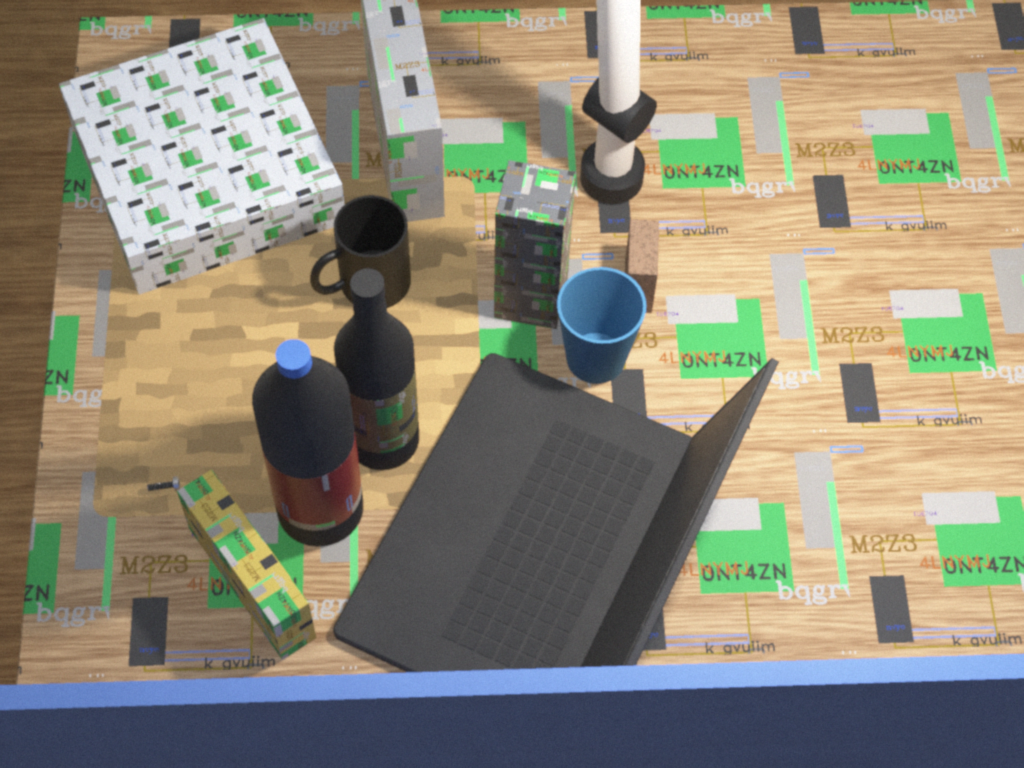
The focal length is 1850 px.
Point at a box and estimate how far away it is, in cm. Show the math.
Position in the image: (247, 564)
Edges: (190, 483), (304, 644)
Apparent size = √((304 − 190)² + (644 − 483)²) = 197 px
Physical size ≈ 18.9 cm
Depth = focal length × physical size ÷ apparent size = 1850 × 18.9 ÷ 197 = 177.5 cm
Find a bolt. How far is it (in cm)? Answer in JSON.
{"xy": [165, 485], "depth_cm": 186.4}
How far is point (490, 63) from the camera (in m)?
2.14
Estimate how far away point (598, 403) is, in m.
1.92
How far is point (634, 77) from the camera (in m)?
1.88
